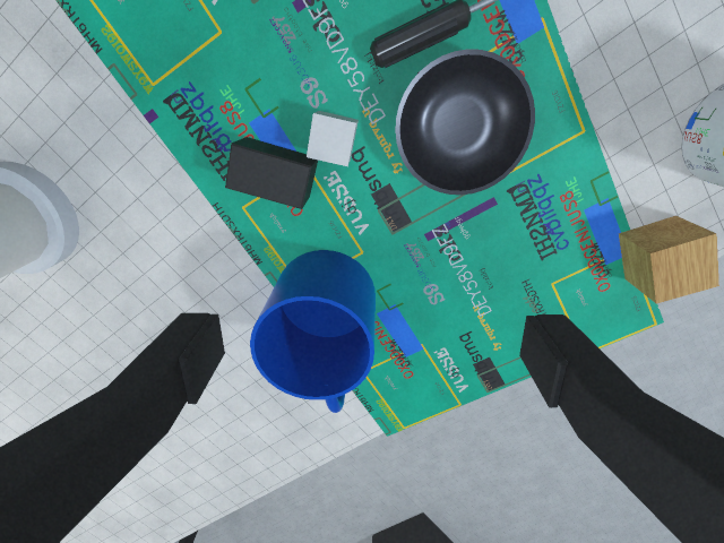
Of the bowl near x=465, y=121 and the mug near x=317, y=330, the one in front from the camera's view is the bowl.
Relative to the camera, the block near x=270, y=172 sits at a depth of 282 mm.
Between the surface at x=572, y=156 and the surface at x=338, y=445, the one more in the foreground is the surface at x=572, y=156.
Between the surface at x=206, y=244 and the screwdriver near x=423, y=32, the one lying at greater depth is the surface at x=206, y=244.
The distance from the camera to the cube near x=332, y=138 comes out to 279 mm.
